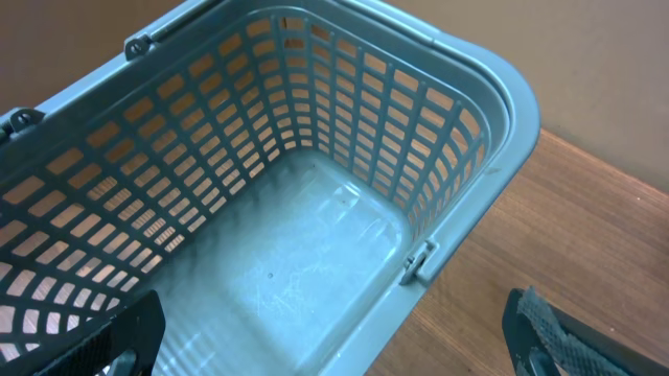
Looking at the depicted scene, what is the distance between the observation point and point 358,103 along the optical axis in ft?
1.234

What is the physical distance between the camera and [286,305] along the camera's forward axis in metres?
0.422

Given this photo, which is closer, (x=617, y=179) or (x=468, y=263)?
(x=468, y=263)

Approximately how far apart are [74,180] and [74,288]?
143mm

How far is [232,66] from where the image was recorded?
368mm

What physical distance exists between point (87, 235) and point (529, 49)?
2.028 feet

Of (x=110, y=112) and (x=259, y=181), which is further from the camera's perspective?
(x=259, y=181)

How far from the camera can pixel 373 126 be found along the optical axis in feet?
1.256

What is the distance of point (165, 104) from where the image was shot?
327 millimetres

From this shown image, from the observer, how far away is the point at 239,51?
0.356 meters

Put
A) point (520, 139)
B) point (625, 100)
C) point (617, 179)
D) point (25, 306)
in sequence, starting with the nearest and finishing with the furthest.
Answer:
point (520, 139) < point (25, 306) < point (625, 100) < point (617, 179)

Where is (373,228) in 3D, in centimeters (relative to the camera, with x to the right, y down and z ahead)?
(5.3, 5.4, 46.5)

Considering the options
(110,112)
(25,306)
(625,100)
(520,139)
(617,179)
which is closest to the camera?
(520,139)

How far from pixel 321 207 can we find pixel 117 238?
0.253m

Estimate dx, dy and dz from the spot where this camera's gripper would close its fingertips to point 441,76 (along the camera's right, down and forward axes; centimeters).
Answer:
(8.7, -12.4, 17.8)

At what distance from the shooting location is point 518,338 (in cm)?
8.8

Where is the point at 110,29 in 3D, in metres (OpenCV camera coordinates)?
(-0.342, -0.242, 0.511)

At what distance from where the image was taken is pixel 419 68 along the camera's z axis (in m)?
0.284

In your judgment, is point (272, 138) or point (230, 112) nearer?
point (230, 112)

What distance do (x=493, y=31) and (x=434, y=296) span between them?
40.1 cm

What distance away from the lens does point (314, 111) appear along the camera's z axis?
1.463 feet

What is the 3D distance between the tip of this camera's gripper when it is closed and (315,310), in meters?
0.346

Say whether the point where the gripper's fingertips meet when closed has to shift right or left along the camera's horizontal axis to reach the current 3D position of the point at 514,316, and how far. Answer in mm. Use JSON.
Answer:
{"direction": "right", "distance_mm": 49}

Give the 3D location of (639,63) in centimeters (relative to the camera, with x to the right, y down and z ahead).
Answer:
(37.8, -15.6, 41.7)

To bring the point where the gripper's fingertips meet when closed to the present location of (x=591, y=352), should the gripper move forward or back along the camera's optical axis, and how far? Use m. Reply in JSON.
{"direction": "back", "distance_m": 0.031}

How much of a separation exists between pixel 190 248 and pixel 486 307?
39.4cm
